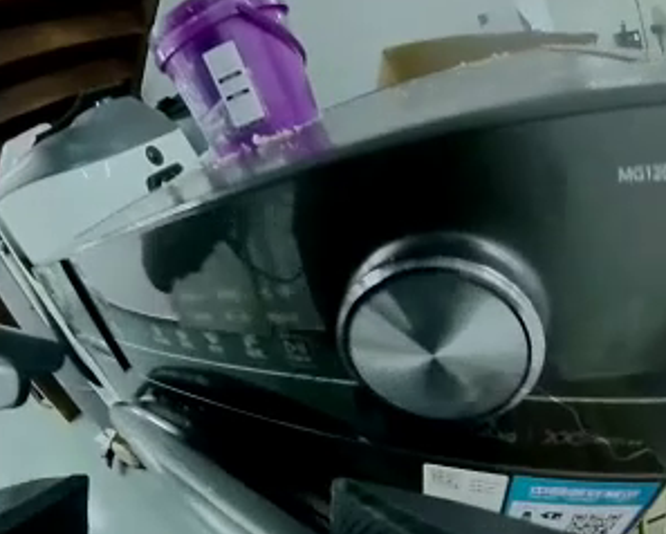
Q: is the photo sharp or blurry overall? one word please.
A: blurry
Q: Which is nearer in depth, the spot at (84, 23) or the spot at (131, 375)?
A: The spot at (131, 375).
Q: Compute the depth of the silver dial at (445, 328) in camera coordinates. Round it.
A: 10 cm.
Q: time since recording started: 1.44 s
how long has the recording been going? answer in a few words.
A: 1.44 seconds
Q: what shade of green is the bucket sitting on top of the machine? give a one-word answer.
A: purple
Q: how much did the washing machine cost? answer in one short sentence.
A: i can't tell its price from the photo.
